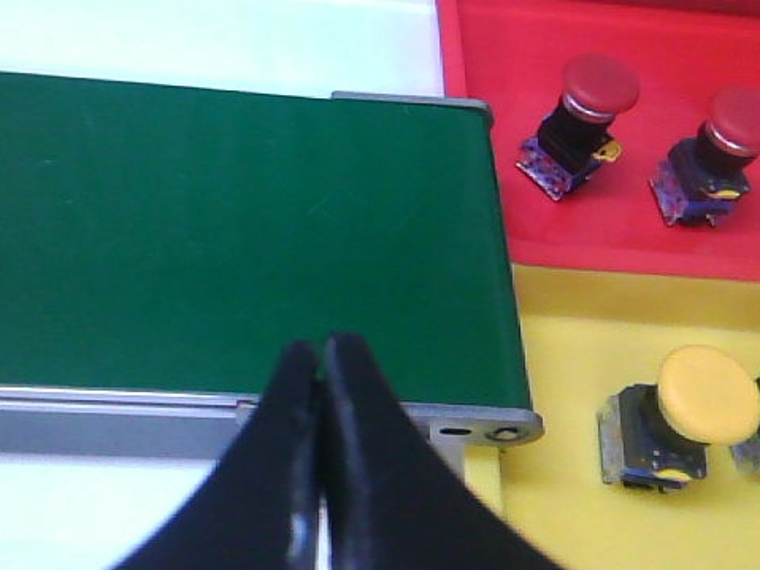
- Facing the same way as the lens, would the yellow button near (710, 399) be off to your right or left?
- right
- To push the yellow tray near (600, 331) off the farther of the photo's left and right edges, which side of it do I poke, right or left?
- right
